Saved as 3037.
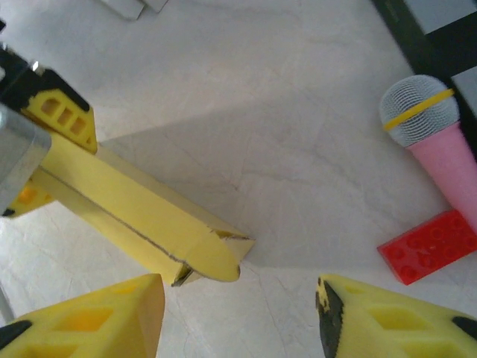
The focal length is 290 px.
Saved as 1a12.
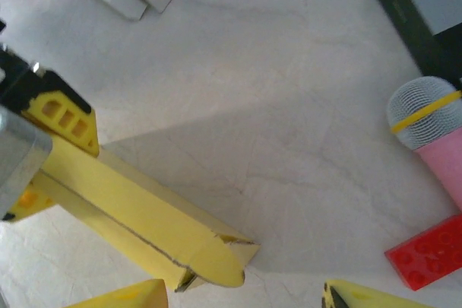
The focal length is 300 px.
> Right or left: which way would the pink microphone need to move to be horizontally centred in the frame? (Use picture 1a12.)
left
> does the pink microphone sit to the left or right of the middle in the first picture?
right
